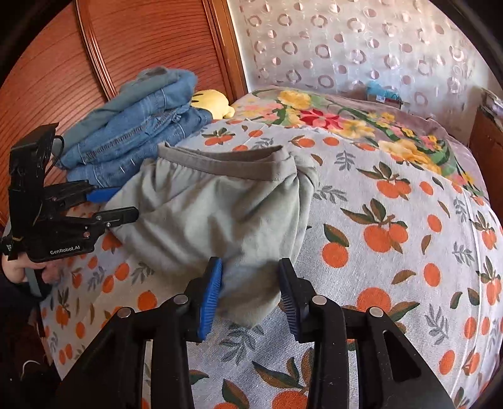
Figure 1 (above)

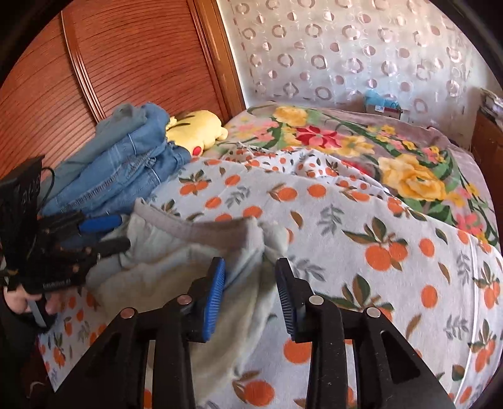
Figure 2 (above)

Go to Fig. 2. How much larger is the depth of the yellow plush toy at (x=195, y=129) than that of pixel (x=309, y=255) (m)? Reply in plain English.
About 0.558 m.
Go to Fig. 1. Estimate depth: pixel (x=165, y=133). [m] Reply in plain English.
About 0.259 m from the camera.
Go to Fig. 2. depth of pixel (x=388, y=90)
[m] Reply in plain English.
It's 1.093 m away.
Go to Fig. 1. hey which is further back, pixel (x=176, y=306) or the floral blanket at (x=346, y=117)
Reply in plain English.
The floral blanket at (x=346, y=117) sits farther back.
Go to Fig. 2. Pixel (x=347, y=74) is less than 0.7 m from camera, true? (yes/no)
No
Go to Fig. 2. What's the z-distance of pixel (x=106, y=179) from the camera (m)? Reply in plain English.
The camera is 0.202 m from pixel (x=106, y=179).
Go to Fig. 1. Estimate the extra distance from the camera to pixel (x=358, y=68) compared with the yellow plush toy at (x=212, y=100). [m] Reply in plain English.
Roughly 0.416 m farther from the camera.
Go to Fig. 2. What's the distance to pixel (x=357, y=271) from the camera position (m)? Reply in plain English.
0.134 m, roughly.
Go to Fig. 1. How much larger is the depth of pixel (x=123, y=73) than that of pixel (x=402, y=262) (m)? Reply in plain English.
Estimated 0.397 m.
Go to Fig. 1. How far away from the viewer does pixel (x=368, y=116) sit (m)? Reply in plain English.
Looks like 0.762 m.
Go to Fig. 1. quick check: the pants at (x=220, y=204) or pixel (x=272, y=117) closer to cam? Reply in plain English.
The pants at (x=220, y=204) sits closer.
